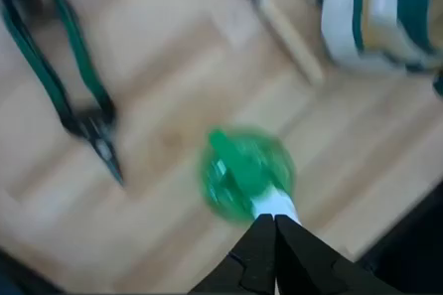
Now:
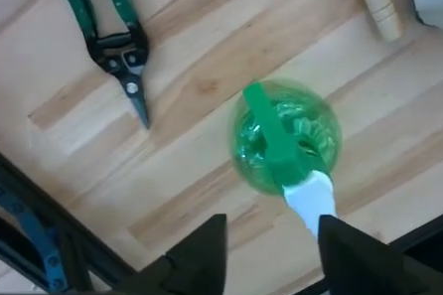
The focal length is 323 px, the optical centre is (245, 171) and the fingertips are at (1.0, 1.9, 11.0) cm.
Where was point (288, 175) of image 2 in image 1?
[255, 191]
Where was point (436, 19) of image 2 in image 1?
[347, 61]
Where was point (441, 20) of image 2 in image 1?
[350, 61]
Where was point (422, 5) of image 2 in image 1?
[335, 52]
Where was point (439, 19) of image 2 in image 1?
[349, 61]
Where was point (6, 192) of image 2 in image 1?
out of view
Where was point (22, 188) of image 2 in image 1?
[3, 264]
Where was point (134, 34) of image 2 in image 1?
[103, 104]
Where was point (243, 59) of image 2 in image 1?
[201, 112]
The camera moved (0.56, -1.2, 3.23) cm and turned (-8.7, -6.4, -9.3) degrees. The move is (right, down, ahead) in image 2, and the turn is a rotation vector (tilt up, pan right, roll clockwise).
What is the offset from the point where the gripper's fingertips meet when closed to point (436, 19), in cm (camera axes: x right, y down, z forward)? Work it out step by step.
Same point in image 1: (347, 61)
Lens distortion: small
Without the rotation = (347, 61) rotated by (8.7, 6.4, 9.3) degrees = (419, 20)
Shift in x = 419 - 436 = -17 px
Pixels from centre = 419 - 245 = 174 px
Depth = (focal length * move right - pixels from centre * move ahead) / shift = (323 * 0.56 - 174 * 3.23) / (-17) = (180.88 - 562.02) / (-17) = -381.14 / (-17) = 22.4 cm
Right of the camera ≈ 13.5 cm
Down from the camera ≈ -10.7 cm
From the fingertips = (right, down, depth) - fingertips = (13.5, -10.7, 22.4) - (1.0, 1.9, 11.0) = (12.5, -12.6, 11.4) cm
If I closed now, would that point be between the fingertips? no
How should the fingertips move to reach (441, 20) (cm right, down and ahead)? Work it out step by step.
Same point in image 1: (350, 61)
Lens distortion: small, but the point shifts too little to triangulate reliably
Depth by eye ≈ 22.3 cm
Right of the camera ≈ 13.8 cm
Down from the camera ≈ -10.6 cm
From the fingertips = (right, down, depth) - fingertips = (13.8, -10.6, 22.3) - (1.0, 1.9, 11.0) = (12.8, -12.5, 11.3) cm
If I closed now, would that point be between the fingertips? no
